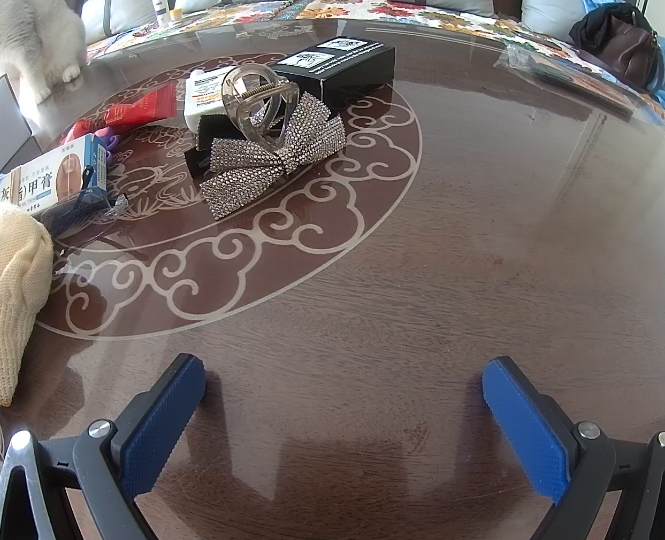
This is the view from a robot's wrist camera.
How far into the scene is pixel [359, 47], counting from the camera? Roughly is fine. 22 cm
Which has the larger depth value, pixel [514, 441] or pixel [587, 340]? pixel [587, 340]
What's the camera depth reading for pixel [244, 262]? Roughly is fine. 14 cm
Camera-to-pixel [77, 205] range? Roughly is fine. 16 cm
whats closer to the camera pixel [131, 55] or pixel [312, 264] pixel [312, 264]
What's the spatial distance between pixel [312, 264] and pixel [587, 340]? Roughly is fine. 13 cm
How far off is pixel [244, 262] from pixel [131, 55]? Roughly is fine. 53 cm
